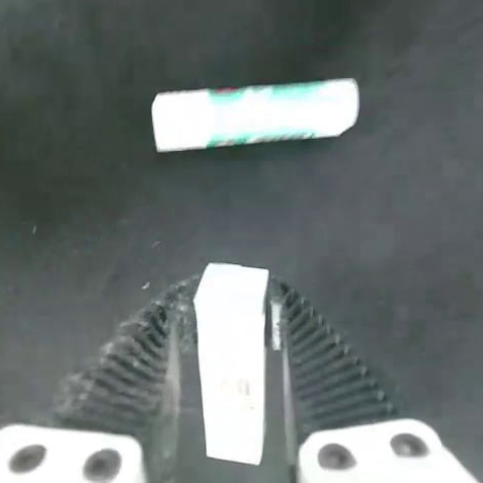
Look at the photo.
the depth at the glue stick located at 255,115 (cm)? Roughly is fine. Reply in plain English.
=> The depth at the glue stick located at 255,115 is 20 cm.
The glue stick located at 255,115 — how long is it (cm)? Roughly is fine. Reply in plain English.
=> Along its longest axis, the glue stick located at 255,115 measures 9 cm.
